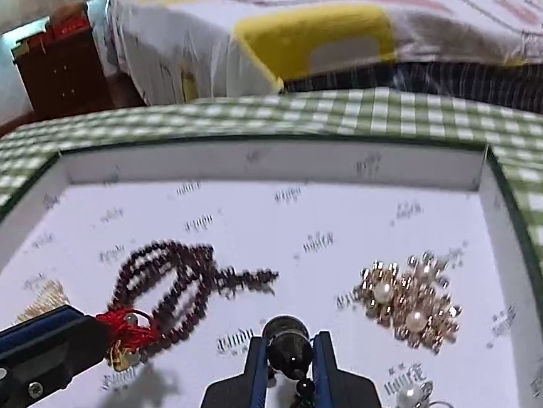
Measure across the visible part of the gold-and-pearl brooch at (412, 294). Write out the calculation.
True span ≈ 4.0 cm
Edges: (393, 333), (433, 254)
Span in the image = √((433 - 393)² + (333 - 254)²) = 89 px
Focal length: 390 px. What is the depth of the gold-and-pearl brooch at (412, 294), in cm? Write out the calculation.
Distance from the camera = focal length × true span / span in the image = 390 × 4.0 / 89 = 17.5 cm
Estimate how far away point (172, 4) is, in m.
0.635
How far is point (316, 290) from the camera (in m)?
0.187
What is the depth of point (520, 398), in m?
0.132
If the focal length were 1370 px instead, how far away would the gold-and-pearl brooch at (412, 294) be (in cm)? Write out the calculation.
Distance from the camera = focal length × true span / span in the image = 1370 × 4.0 / 89 = 61.6 cm
